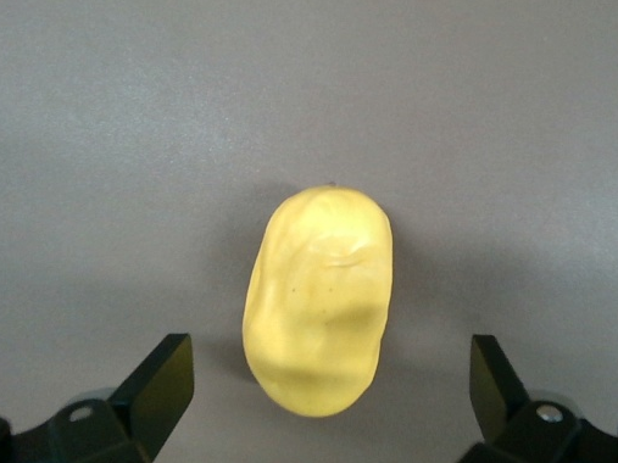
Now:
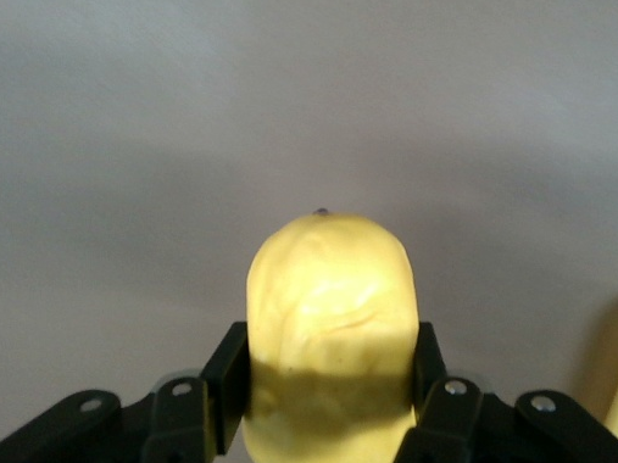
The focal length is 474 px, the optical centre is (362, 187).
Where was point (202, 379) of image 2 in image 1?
on the gripper
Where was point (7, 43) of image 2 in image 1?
[288, 143]
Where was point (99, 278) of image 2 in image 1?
[368, 457]
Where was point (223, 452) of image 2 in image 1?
on the gripper
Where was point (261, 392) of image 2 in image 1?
moved
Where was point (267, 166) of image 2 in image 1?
[595, 302]
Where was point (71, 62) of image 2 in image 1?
[364, 168]
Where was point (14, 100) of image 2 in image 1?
hidden
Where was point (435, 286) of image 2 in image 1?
out of view
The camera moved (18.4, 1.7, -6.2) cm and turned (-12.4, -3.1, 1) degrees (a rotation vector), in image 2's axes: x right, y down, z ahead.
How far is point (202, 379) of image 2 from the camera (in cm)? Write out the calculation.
Match in image 1: it moves with the camera, so can't triangulate
Estimated depth: about 11.9 cm
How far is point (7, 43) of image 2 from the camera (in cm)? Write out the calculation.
Match in image 1: (288, 143)
Lens distortion: small
Without the rotation = (288, 143) rotated by (12.4, 3.1, -1) degrees = (310, 38)
Parallax in x = 310 - 7 = 303 px
Pixels from centre = 310 - 362 = -52 px
Depth = (focal length * move right - pixels from centre * move ahead) / parallax = (474 * 18.4 - (-52) * (-6.2)) / 303 = (8721.6 - 322.4) / 303 = 8399.2 / 303 = 27.7 cm
